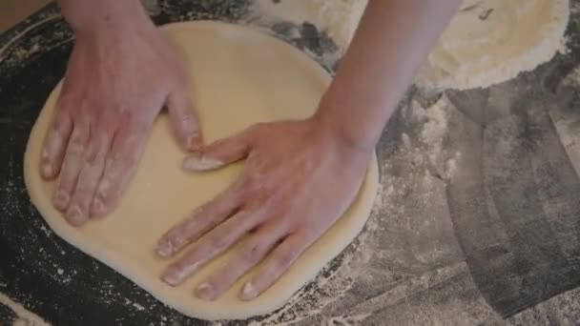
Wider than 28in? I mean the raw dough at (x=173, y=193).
Nope
